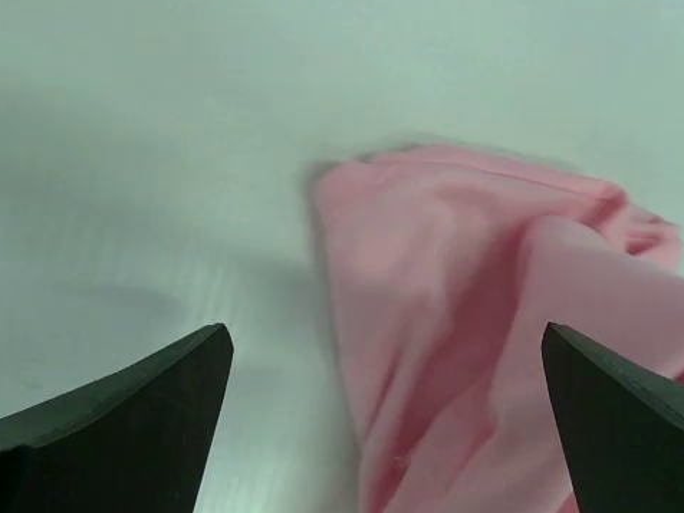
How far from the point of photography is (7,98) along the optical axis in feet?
0.596

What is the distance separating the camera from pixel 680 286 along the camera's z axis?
18.8cm

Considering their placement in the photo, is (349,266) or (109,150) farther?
(349,266)

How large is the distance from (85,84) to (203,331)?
10.0cm

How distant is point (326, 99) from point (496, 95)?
0.254 ft

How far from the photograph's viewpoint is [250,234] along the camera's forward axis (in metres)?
0.204

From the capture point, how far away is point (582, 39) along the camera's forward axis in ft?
0.850

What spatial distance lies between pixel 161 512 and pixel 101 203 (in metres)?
0.112

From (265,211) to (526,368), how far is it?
111 mm

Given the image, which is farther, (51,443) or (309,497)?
(309,497)

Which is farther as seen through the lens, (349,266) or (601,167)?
(601,167)

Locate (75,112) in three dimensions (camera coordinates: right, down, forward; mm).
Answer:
(-85, -46, 188)

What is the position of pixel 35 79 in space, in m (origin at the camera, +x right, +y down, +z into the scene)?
(-0.095, -0.055, 0.184)

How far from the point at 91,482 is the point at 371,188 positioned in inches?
5.70

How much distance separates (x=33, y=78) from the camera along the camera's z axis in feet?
0.604

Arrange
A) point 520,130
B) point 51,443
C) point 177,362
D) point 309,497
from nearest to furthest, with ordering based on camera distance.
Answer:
point 51,443 < point 177,362 < point 309,497 < point 520,130

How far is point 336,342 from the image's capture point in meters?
0.213

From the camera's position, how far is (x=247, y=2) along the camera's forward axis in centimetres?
20.7

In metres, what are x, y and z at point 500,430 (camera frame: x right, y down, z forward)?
(0.056, 0.062, 0.194)

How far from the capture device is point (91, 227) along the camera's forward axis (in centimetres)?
18.8

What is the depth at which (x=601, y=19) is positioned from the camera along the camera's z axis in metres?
0.263

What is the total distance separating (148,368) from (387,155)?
0.134 metres

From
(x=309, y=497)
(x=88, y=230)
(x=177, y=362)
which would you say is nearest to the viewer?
(x=177, y=362)
